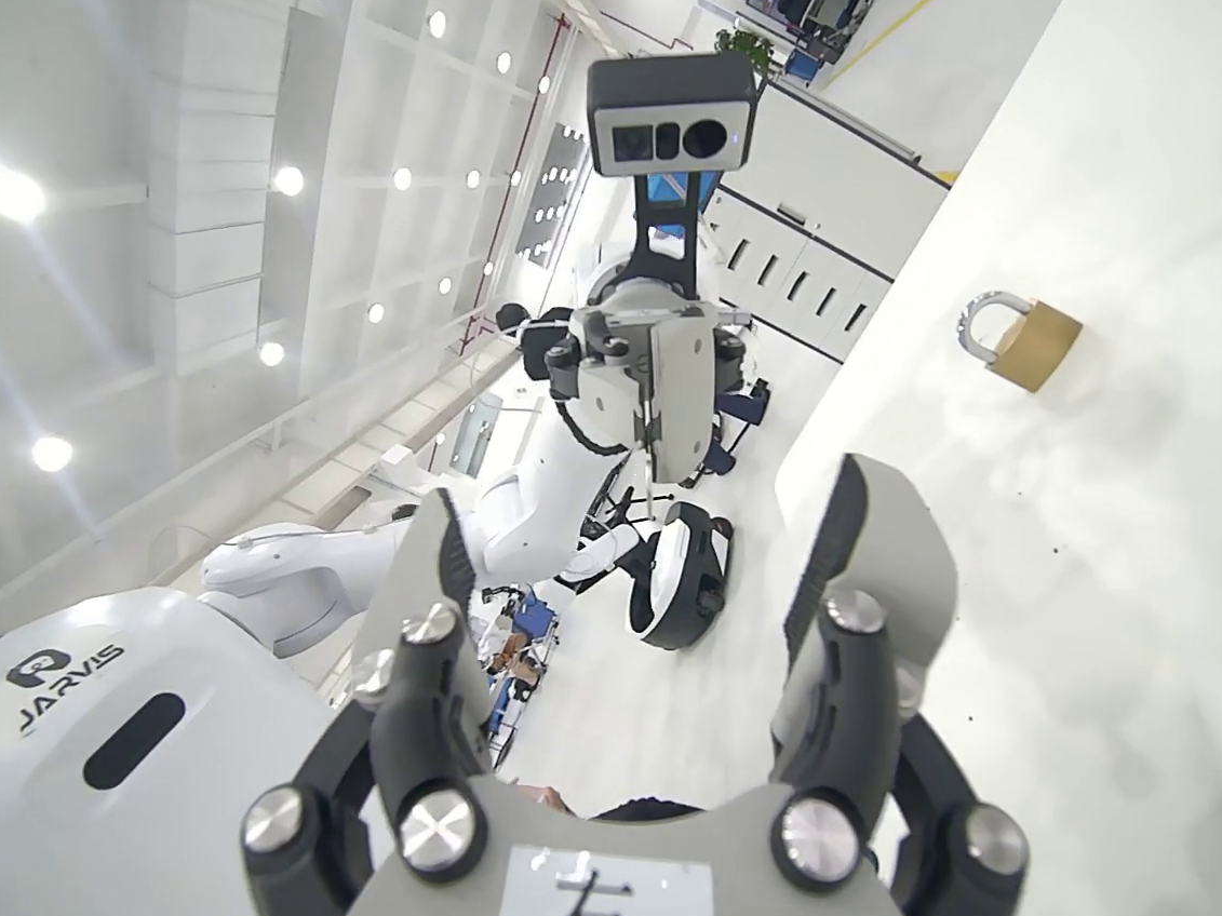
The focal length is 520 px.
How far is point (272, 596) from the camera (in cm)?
50.3
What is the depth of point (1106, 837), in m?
0.175
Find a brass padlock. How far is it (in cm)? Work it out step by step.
Location: (1041, 336)
Edge pixels: (994, 372), (1032, 302)
Apparent size = √((1032 − 994)² + (372 − 302)²) = 80 px
Real size ≈ 4.2 cm
Depth = focal length × real size / apparent size = 520 × 4.2 / 80 = 27.3 cm
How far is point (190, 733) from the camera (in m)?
0.330
